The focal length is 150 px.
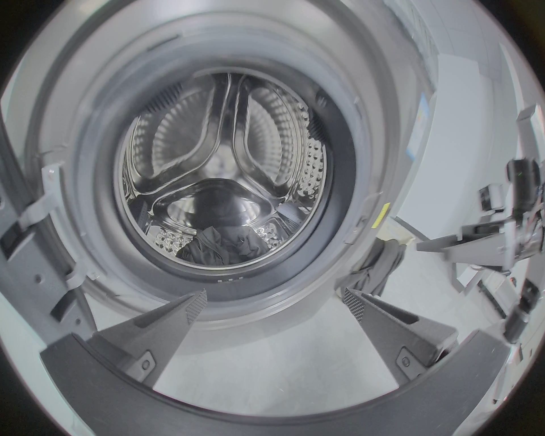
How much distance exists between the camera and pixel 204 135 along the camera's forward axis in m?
0.339

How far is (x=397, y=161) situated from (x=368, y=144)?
10.7 centimetres

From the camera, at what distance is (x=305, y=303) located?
1.349 ft

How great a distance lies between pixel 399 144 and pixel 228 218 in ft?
1.708

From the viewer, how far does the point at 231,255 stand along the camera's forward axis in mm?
375

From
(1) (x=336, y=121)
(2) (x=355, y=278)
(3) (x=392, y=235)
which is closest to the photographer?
(1) (x=336, y=121)

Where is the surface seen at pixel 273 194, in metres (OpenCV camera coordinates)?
(0.005, -0.080, 0.512)

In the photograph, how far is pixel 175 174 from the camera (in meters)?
0.363

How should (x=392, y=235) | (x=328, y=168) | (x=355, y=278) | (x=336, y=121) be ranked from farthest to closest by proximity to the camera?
(x=392, y=235) > (x=355, y=278) > (x=328, y=168) > (x=336, y=121)

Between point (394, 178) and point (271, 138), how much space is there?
33.6 cm

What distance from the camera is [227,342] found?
1.226 ft

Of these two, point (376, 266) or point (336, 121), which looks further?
point (376, 266)

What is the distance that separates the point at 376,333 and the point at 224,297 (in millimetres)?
237

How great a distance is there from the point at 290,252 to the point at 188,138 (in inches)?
15.04

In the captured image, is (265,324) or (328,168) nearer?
(328,168)

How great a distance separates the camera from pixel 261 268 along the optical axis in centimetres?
29.9

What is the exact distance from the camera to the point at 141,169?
314 mm

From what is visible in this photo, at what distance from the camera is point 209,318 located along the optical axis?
0.750ft

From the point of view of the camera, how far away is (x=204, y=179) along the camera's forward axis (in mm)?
405

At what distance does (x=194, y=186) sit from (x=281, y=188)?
0.283m

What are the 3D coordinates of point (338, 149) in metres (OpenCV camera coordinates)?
(0.088, -0.090, 0.175)

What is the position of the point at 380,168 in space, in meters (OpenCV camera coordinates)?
(0.183, -0.082, 0.207)

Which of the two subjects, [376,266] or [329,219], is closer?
[329,219]
